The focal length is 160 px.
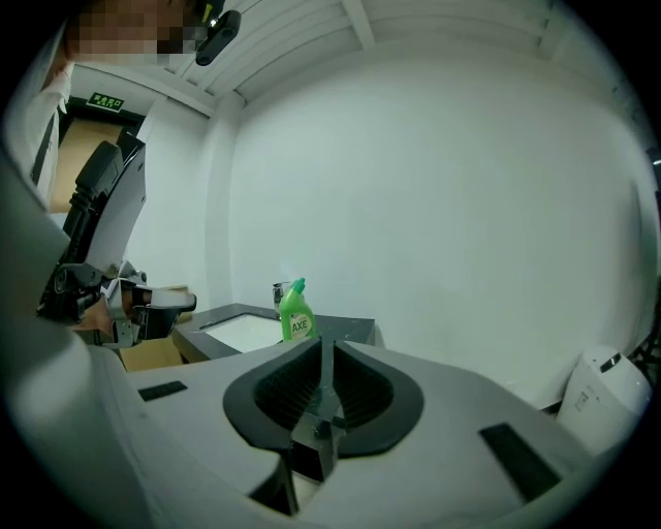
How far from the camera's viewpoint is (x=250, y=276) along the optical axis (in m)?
0.955

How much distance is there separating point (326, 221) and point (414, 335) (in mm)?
655

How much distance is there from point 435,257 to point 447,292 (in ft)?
0.501

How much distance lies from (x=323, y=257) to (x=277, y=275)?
310mm

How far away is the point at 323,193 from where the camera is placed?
736mm

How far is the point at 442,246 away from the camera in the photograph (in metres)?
0.540

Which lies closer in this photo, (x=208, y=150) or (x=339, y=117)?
(x=339, y=117)

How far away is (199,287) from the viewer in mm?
914

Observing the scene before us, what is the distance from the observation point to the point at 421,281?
1.900ft

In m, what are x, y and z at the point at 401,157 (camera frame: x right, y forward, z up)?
(0.318, 0.578, 0.465)

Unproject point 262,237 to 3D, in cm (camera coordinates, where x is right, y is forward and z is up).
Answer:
(-40.4, 90.0, 15.6)

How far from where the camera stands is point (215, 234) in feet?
3.116

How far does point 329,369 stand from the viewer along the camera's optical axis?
349 mm

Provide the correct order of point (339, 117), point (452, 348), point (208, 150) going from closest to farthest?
point (452, 348) < point (339, 117) < point (208, 150)

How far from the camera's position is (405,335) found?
609 mm

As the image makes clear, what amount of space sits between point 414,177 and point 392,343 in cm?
73.4

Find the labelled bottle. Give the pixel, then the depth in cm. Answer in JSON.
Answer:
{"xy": [295, 311], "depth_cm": 34.6}

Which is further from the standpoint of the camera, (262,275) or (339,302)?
(262,275)
